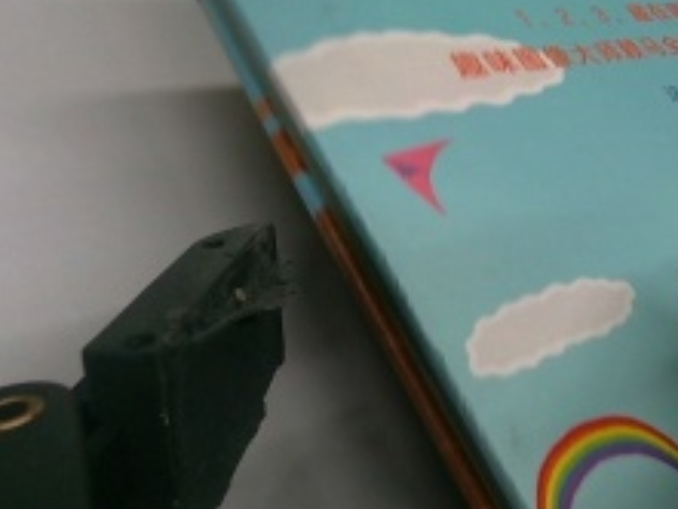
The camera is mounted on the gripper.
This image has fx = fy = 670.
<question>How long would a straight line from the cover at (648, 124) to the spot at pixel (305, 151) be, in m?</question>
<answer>0.07 metres</answer>
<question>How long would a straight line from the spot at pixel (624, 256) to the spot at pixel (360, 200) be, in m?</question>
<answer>0.04 metres</answer>
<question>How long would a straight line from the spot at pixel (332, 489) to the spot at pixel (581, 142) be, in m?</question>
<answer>0.07 metres</answer>
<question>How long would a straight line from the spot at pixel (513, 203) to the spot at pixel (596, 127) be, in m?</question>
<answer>0.03 metres</answer>
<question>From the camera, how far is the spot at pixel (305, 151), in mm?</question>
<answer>94 millimetres</answer>
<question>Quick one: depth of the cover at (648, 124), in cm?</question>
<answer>12 centimetres</answer>
